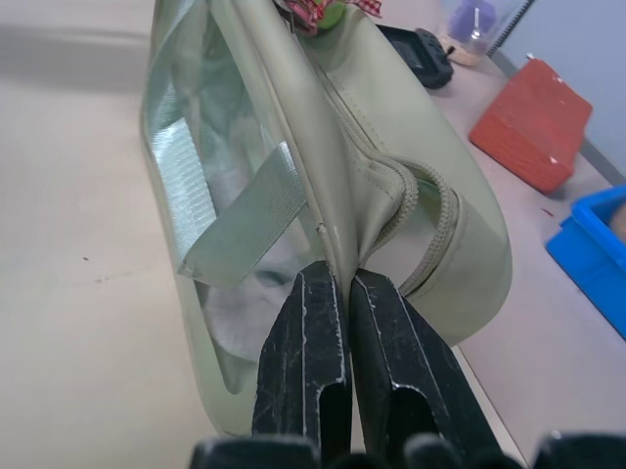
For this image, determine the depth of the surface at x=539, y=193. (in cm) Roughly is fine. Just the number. 45
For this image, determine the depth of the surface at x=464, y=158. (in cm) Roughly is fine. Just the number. 13
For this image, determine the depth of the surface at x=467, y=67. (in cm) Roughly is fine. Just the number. 60
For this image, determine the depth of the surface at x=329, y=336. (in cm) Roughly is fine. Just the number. 7
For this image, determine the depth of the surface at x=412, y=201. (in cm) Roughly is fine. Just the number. 10
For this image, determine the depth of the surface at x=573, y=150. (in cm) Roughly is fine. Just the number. 46
